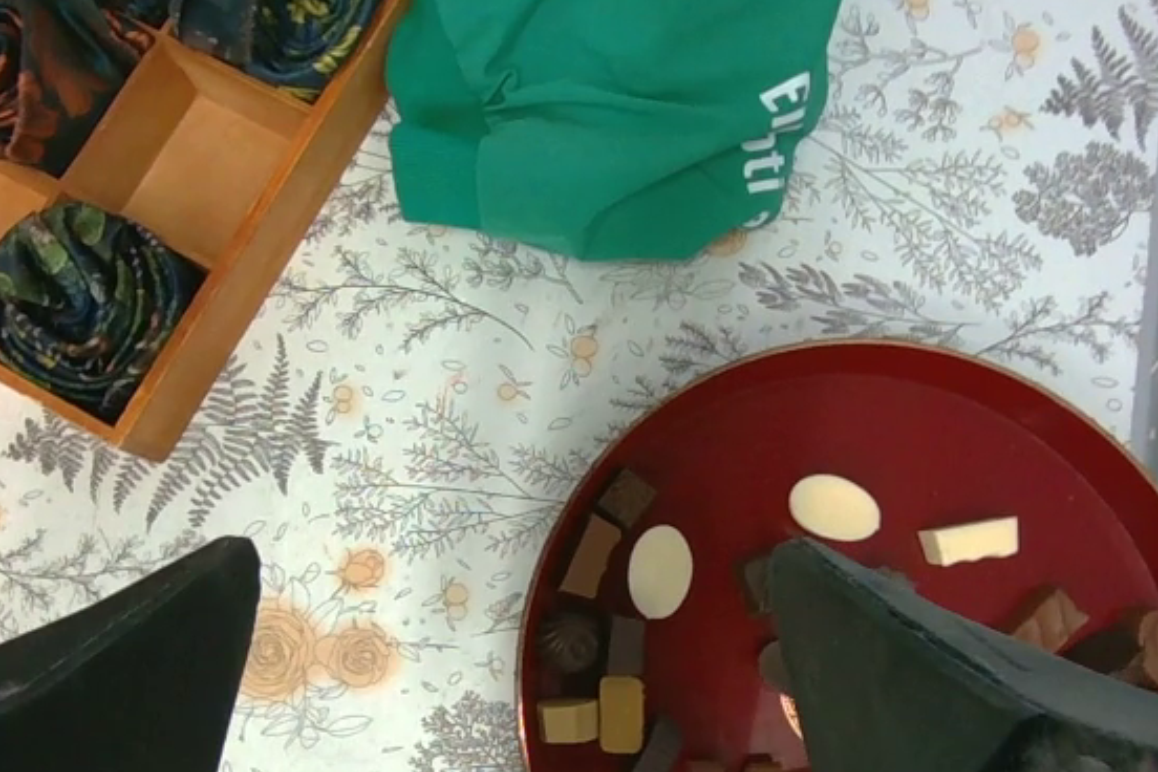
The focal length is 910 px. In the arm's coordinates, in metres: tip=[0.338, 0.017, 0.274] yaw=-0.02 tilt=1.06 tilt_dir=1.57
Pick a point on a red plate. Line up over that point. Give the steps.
Red plate: at (907, 418)
Going straight down, the gripper lands at: (542, 593)
Gap right in the image ≈ 0.167 m
Gap up in the image ≈ 0.077 m
Image right, in the arm's axes = (cos(yaw), sin(yaw)) = (cos(-0.02), sin(-0.02)) = (1.000, -0.020)
Image up, in the arm's axes = (-sin(yaw), cos(yaw)) = (0.020, 1.000)
Move = gap right × image right + gap up × image up = 0.167 × (1.000, -0.020) + 0.077 × (0.020, 1.000) = (0.169, 0.074) m
Target = tip + move = (0.338, 0.017) + (0.169, 0.074) = (0.507, 0.091) m
Distance to move = √(0.169² + 0.074²) = 0.184 m
Already lined up (within 0.02 m)? 0.184 ≥ 0.02, so no
